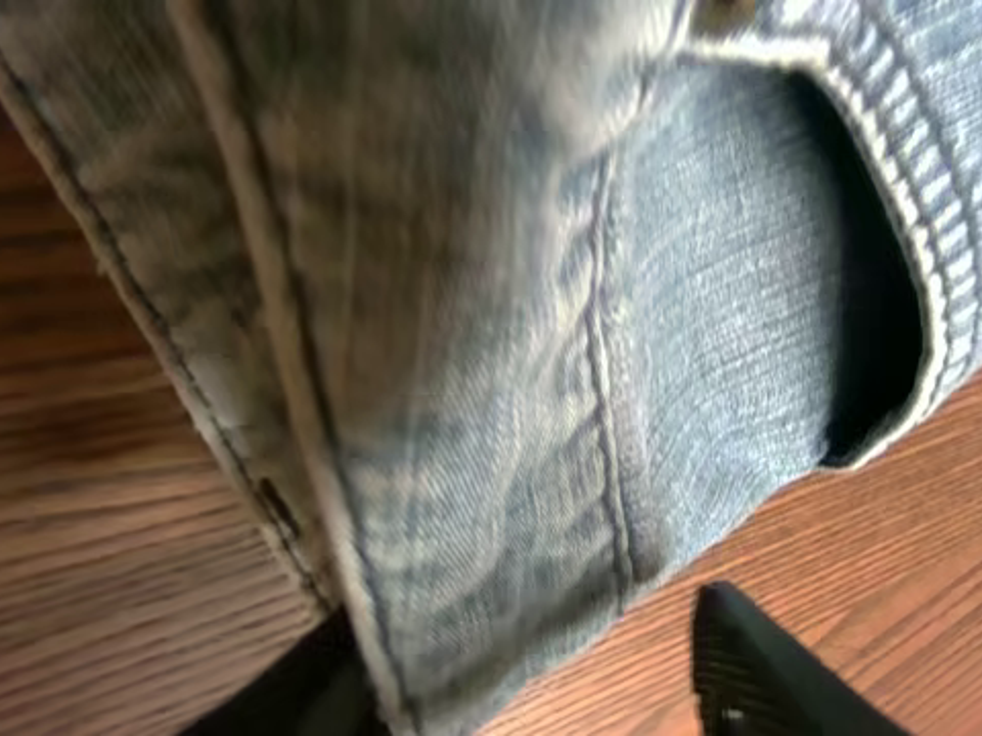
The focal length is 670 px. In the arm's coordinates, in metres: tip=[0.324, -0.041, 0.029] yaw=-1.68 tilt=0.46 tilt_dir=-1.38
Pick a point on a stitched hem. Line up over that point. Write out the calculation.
Stitched hem: pixel (11, 88)
Spot straight below the gripper: (466, 478)
Error right in the picture ~ -0.059 m
Error up in the picture ~ 0.069 m
Picture right, in the arm's axes = (cos(yaw), sin(yaw)) = (cos(-1.68), sin(-1.68)) = (-0.109, -0.994)
Picture up, in the arm's axes = (-sin(yaw), cos(yaw)) = (0.994, -0.109)
Move = error right * picture right + error up * picture up = -0.059 * (-0.109, -0.994) + 0.069 * (0.994, -0.109) = (0.075, 0.051) m
Goal = tip + move = (0.324, -0.041) + (0.075, 0.051) = (0.399, 0.010) m
Length of the move = sqrt(0.075**2 + 0.051**2) = 0.091 m
Already lined up (within 0.02 m)? 0.091 >= 0.02, so no
